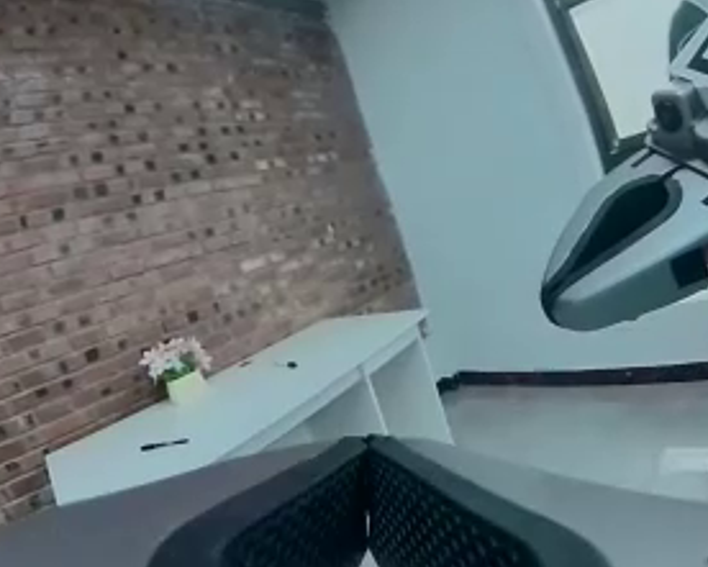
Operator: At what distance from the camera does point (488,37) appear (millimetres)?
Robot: about 1656 millimetres
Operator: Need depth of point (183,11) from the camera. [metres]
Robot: about 1.479 metres
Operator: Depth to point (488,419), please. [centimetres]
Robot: about 193.4 centimetres
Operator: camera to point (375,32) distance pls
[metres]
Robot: about 2.023 metres
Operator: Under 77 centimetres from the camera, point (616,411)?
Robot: no
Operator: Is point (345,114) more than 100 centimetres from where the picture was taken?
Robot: yes
